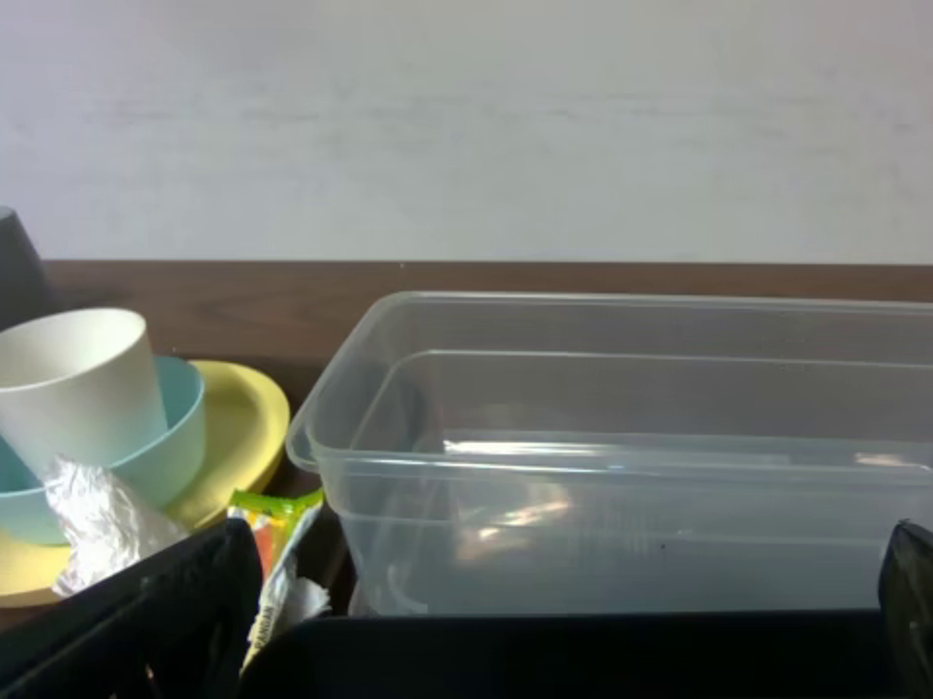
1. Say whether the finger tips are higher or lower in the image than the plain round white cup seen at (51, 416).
lower
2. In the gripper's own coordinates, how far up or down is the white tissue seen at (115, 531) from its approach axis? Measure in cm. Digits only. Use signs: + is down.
10
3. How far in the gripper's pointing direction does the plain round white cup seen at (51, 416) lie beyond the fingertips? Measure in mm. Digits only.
171
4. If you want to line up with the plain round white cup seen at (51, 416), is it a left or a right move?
left
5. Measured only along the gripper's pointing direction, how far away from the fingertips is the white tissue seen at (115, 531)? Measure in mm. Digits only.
121
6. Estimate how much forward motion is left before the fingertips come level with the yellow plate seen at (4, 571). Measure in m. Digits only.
0.15
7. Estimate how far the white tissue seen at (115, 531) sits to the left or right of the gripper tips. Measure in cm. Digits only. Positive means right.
-18
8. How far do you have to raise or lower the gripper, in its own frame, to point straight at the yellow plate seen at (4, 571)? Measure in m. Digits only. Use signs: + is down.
0.14
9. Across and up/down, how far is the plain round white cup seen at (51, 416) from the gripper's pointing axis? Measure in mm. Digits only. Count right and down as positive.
-232, 75
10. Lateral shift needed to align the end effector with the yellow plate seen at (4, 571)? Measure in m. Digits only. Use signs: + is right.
-0.26
